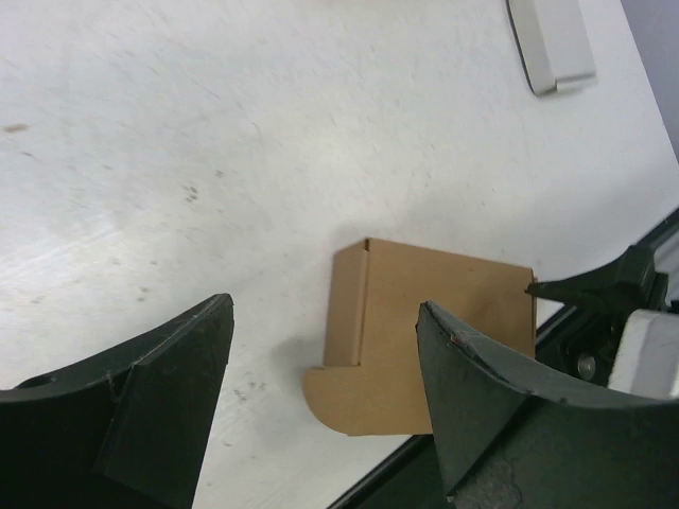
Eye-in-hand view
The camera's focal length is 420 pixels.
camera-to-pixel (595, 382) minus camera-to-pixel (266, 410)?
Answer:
0.146 m.
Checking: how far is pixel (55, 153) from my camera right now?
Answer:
It's roughly 0.271 m from the lens.
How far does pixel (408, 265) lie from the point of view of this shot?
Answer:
Somewhere near 0.314 m.
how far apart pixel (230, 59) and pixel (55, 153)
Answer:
Approximately 0.144 m.
